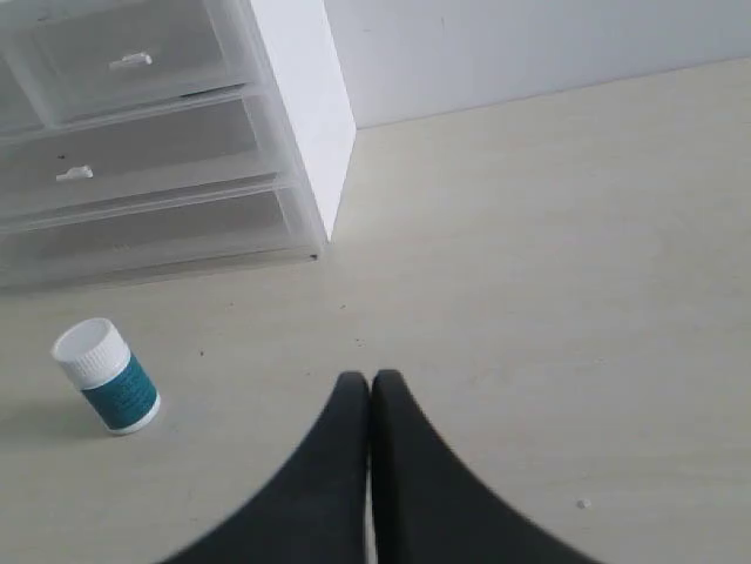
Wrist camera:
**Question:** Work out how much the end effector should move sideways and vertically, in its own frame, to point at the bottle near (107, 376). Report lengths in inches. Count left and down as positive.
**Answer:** (+6.1, +4.5)

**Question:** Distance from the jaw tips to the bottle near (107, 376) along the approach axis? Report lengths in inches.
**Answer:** 7.9

